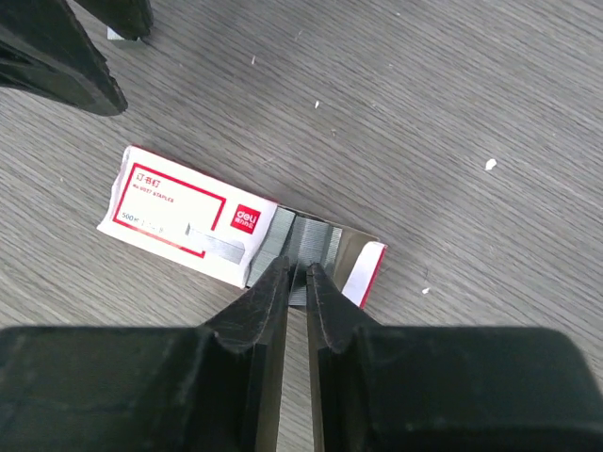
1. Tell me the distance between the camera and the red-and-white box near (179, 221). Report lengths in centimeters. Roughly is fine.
15 cm
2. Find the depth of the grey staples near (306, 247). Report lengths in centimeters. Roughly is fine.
16 cm
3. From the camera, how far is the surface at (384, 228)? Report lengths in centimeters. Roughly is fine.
16 cm
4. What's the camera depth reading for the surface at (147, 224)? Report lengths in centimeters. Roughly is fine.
15 cm
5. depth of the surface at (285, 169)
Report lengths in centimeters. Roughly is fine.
16 cm
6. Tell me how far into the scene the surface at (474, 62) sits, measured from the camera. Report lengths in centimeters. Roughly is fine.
16 cm
